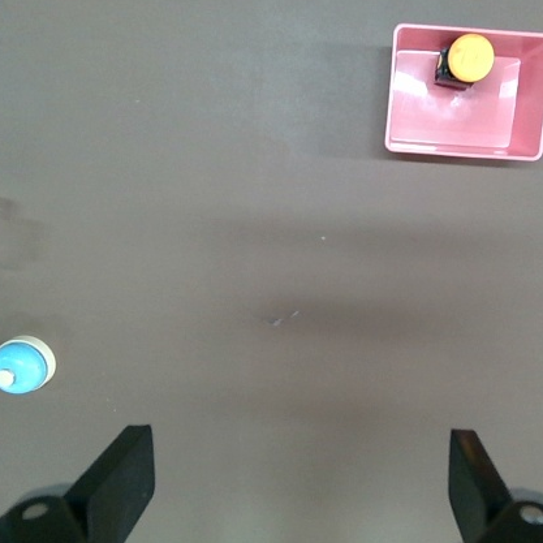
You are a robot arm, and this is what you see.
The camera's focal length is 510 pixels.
Quick check: is the yellow button at (470, 54) more than 0.02 m wide?
A. Yes
B. No
=> A. Yes
The spot occupied by the pink box at (496, 119) is where the yellow button at (470, 54) needs to end up; what move in the camera's left/right, up/down and forward/back directions gets it there?
A. 0.049 m to the right, 0.033 m down, 0.086 m forward
B. 0.049 m to the left, 0.033 m down, 0.086 m forward
C. 0.049 m to the right, 0.033 m up, 0.086 m forward
D. 0.049 m to the left, 0.033 m up, 0.086 m forward
=> A. 0.049 m to the right, 0.033 m down, 0.086 m forward
